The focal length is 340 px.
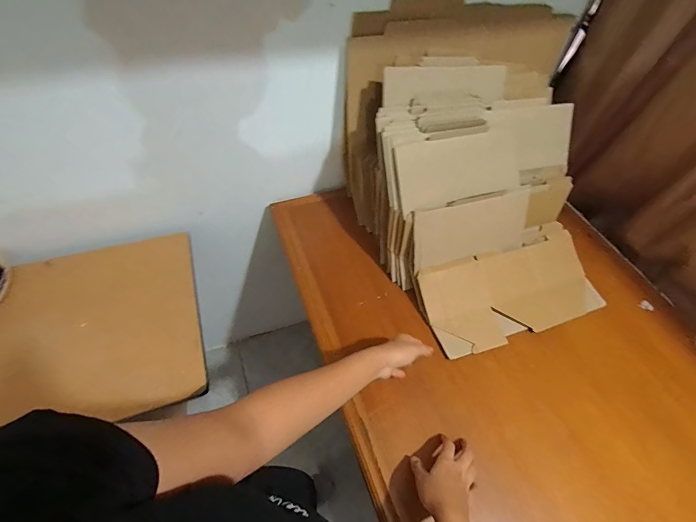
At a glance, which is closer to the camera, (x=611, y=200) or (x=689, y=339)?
(x=689, y=339)

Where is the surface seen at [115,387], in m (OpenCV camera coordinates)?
(-0.387, 0.212, 0.571)

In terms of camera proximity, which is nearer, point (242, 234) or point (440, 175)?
point (440, 175)

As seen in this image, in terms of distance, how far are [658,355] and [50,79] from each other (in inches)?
45.63

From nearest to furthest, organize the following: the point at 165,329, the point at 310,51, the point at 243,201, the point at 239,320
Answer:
the point at 165,329, the point at 310,51, the point at 243,201, the point at 239,320

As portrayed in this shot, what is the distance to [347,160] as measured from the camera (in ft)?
2.729

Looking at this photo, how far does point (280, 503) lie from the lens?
16.36 inches

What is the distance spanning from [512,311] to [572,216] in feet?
1.252

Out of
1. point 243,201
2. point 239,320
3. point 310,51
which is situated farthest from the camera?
point 239,320

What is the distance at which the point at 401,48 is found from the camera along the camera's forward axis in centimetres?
70.1

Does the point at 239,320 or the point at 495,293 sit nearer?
the point at 495,293

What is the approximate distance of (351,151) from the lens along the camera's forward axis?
808 millimetres

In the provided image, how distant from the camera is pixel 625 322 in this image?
735 mm

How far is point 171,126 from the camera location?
0.685 m

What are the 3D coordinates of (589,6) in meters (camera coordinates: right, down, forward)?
(0.577, -0.610, 0.820)

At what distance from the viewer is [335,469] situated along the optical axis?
1.187 m

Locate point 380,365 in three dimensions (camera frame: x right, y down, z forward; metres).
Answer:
(0.047, 0.151, 0.496)

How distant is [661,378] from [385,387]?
0.539 meters

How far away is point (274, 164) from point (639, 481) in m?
0.944

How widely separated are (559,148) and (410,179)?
37.4 centimetres

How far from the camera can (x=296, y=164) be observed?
86.7 cm

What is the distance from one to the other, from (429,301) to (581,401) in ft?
1.063

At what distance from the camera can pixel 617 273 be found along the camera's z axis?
0.829m
